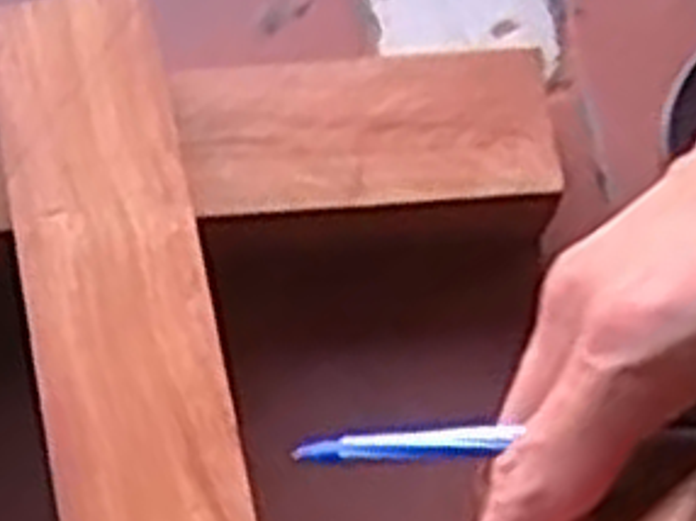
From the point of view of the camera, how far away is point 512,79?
557mm

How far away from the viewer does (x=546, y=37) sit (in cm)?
62.2

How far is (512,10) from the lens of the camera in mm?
626

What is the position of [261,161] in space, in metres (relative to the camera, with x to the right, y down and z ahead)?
(-0.029, -0.033, 0.545)

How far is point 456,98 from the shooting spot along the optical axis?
0.56 m

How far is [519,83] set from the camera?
557 millimetres

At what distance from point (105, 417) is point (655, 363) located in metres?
0.18

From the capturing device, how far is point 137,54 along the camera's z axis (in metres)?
0.50

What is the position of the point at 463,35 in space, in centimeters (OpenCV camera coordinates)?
(4.5, -8.7, 62.4)

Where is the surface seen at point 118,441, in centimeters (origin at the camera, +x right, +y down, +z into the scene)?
(-6.7, 5.3, 46.9)

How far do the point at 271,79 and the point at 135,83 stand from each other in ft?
0.24

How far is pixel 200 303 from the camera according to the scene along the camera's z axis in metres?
0.48

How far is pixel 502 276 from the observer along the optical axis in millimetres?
589

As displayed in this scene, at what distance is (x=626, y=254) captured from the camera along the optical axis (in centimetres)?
37.9
